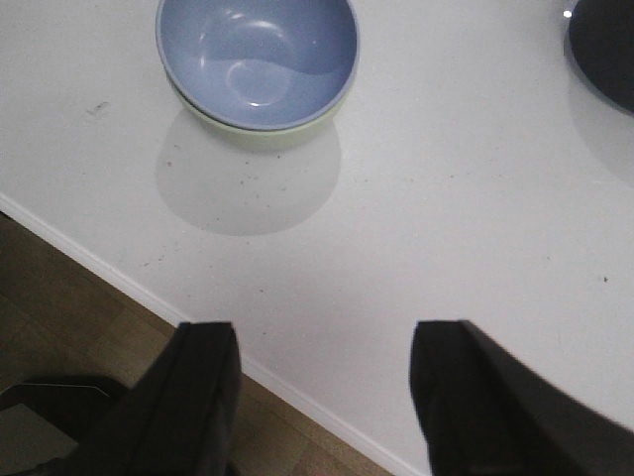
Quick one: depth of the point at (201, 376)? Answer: About 9.0 centimeters
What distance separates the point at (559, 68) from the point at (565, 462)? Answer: About 44.4 centimeters
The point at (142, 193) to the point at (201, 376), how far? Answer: About 29.0 centimeters
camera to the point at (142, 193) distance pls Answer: About 35.5 centimeters
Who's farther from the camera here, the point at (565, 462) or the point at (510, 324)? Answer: The point at (510, 324)
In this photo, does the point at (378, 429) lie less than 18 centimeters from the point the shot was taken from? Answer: No
